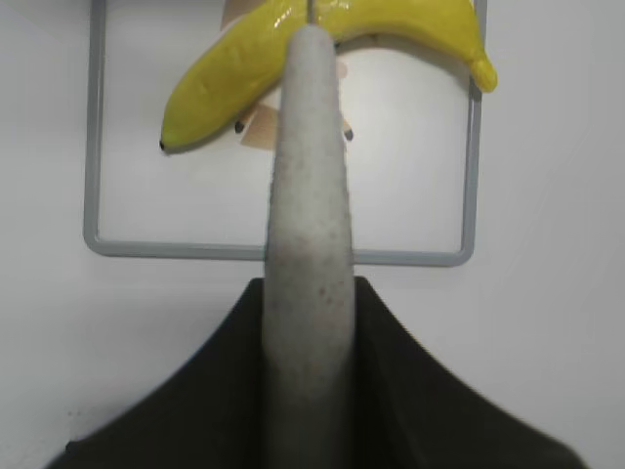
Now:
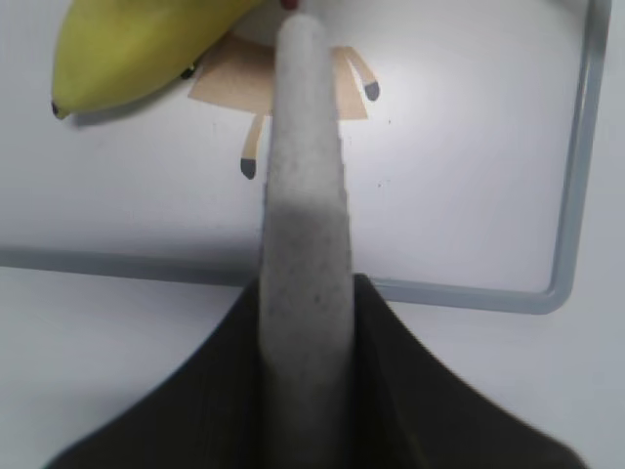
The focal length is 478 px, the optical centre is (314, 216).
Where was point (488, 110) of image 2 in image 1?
[418, 144]
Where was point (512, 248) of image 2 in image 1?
[439, 226]
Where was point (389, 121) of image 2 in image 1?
[360, 153]
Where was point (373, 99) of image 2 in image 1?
[349, 139]
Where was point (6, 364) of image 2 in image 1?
[126, 320]
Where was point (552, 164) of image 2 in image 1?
[458, 174]
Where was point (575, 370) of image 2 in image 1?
[485, 301]
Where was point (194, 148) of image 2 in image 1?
[244, 175]
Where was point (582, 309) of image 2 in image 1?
[485, 261]
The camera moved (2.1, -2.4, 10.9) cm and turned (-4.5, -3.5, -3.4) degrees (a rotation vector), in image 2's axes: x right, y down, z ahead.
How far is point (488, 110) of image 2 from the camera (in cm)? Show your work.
In image 1: (418, 144)
Lens distortion: small
Corrected for the turn = (418, 144) rotated by (4.5, 3.5, 3.4) degrees = (456, 111)
Parallax in x = 456 - 488 = -32 px
Pixels from centre = 456 - 314 = 142 px
Depth = (focal length * move right - pixels from centre * move ahead) / parallax = (478 * 2.1 - 142 * 10.9) / (-32) = (1003.8 - 1547.8) / (-32) = -544 / (-32) = 17.0 cm
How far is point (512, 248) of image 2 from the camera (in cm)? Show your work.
In image 1: (439, 226)
Lens distortion: small
Corrected for the turn = (439, 226) rotated by (4.5, 3.5, 3.4) degrees = (471, 197)
Parallax in y = 197 - 248 = -51 px
Pixels from centre = 197 - 216 = -19 px
Depth = (focal length * move down - pixels from centre * move ahead) / parallax = (478 * (-2.4) - (-19) * 10.9) / (-51) = (-1147.2 - (-207.1)) / (-51) = -940.1 / (-51) = 18.4 cm
